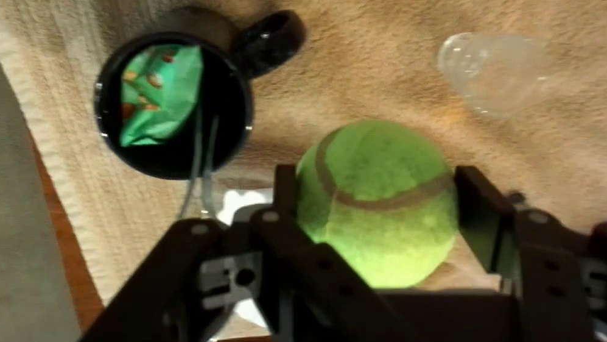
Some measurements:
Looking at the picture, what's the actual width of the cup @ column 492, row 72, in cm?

~8.1 centimeters

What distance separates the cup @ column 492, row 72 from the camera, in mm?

~330 millimeters

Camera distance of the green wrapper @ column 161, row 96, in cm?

~24.3 centimeters

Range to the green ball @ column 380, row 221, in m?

~0.139 meters

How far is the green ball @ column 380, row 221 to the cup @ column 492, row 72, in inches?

~9.4 inches

